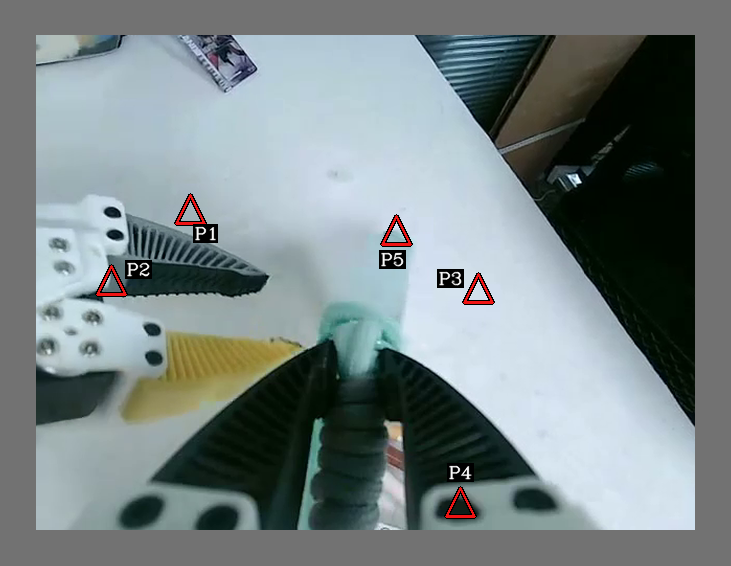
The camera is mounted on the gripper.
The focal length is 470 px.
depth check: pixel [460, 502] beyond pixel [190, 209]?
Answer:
No.
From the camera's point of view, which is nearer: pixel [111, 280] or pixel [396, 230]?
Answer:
Pixel [111, 280].
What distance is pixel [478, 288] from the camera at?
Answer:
About 45.3 cm.
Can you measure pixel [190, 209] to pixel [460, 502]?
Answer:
About 36.7 cm.
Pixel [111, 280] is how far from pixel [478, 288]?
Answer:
About 34.5 cm.
